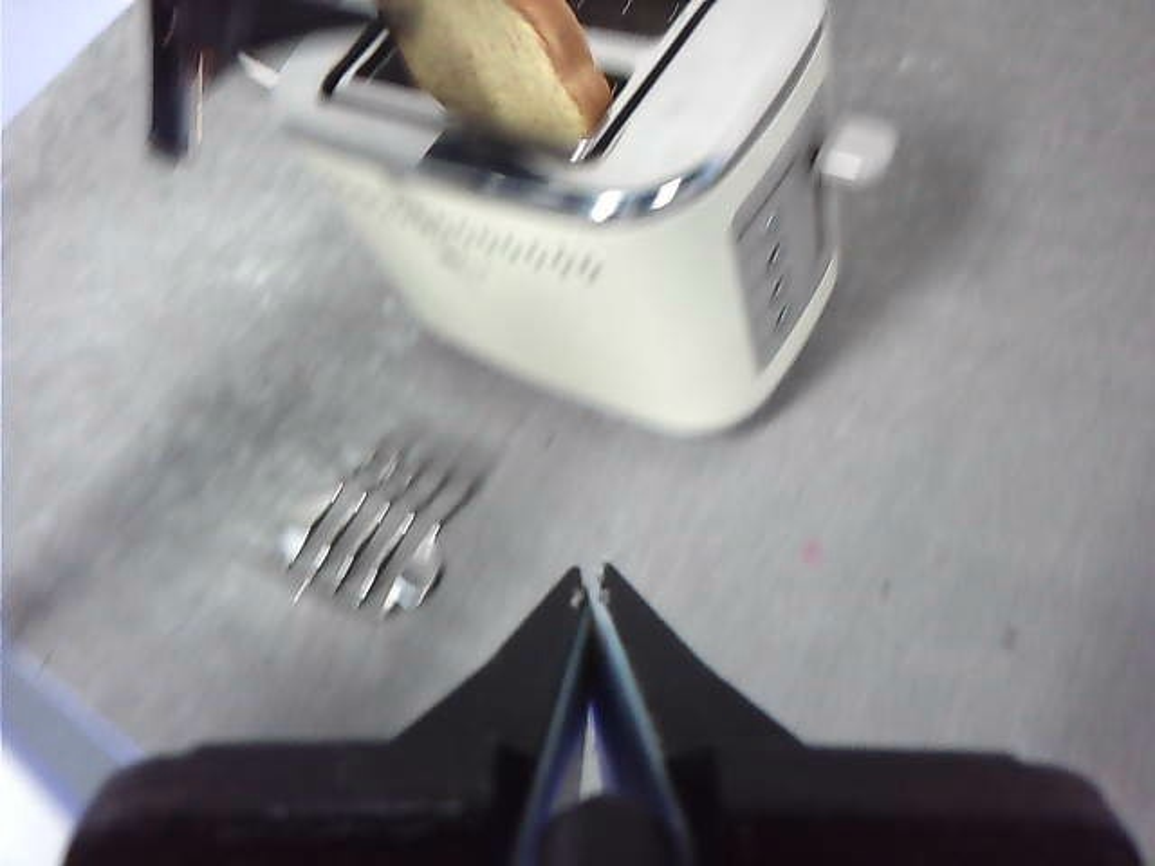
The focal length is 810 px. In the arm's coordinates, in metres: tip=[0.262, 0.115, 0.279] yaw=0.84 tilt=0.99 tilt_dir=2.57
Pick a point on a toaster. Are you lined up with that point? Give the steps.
Toaster: at (643, 271)
Where the gripper would land if lowered straight down: (734, 861)
Gap right in the image ≈ -0.007 m
Gap up in the image ≈ 0.184 m
Image right, in the arm's axes = (cos(yaw), sin(yaw)) = (cos(0.84), sin(0.84)) = (0.667, 0.745)
Image up, in the arm's axes = (-sin(yaw), cos(yaw)) = (-0.745, 0.667)
Move = gap right · image right + gap up · image up = -0.007 · (0.667, 0.745) + 0.184 · (-0.745, 0.667) = (-0.142, 0.118) m
New position = tip + move = (0.262, 0.115) + (-0.142, 0.118) = (0.120, 0.233) m
Distance to move = √((-0.142)² + 0.118²) = 0.185 m
Lined up (within 0.02 m)? 0.185 ≥ 0.02, so no
